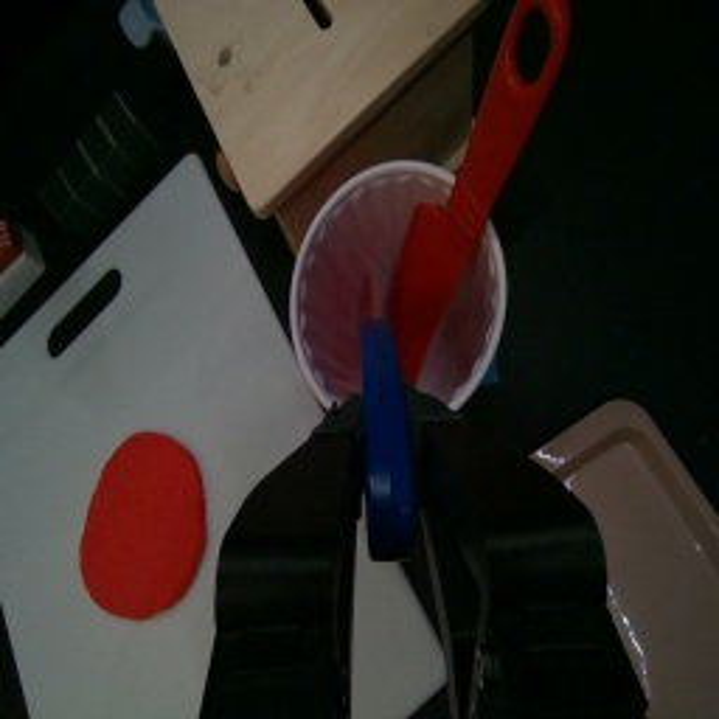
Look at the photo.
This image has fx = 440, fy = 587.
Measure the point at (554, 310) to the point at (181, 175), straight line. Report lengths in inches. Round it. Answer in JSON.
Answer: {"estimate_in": 13}
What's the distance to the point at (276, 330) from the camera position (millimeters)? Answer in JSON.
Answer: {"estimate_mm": 354}
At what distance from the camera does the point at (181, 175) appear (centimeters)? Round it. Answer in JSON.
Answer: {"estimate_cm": 41}
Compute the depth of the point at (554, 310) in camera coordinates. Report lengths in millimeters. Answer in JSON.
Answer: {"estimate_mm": 307}
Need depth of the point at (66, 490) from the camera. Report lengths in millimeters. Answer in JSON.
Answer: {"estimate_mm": 375}
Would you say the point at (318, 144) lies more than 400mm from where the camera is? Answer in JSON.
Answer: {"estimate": false}
